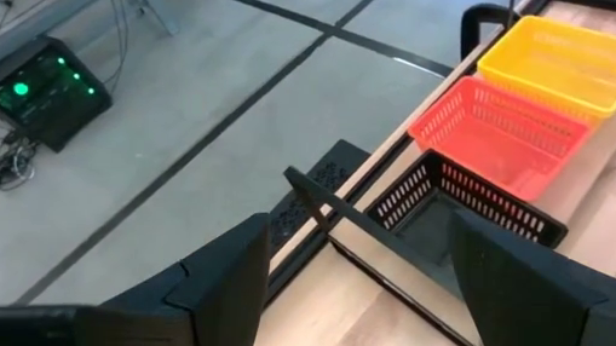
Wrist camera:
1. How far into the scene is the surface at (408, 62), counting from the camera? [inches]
76.0 inches
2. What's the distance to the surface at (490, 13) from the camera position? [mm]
623 millimetres
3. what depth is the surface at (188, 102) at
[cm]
227.9 centimetres
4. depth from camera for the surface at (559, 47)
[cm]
46.9 centimetres
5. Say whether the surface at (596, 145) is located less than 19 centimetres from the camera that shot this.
no
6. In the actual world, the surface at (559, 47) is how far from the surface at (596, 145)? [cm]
12.9 centimetres
